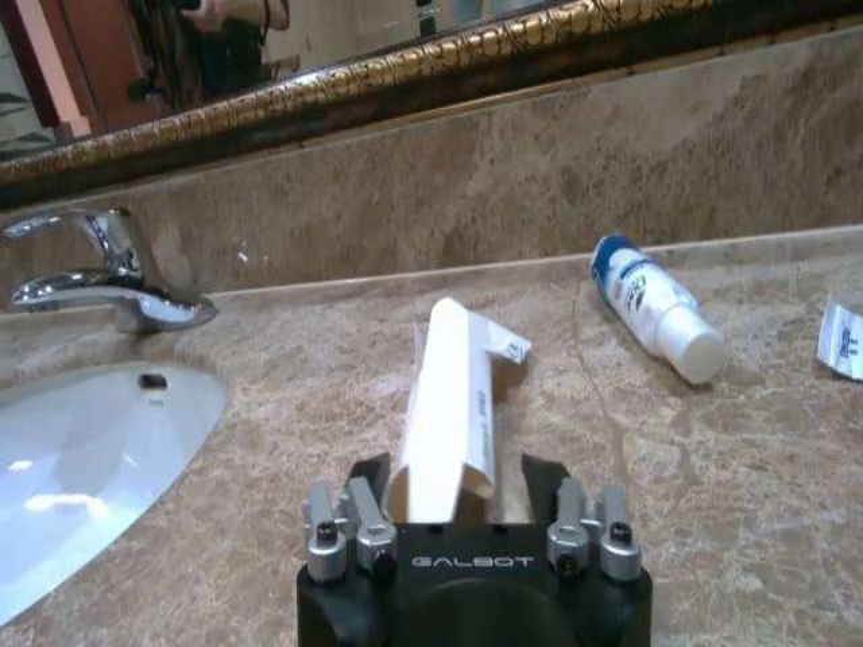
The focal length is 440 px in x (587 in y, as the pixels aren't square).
What's the physical length of the bottle @ [657, 309], in mm? -> Roughly 125 mm.
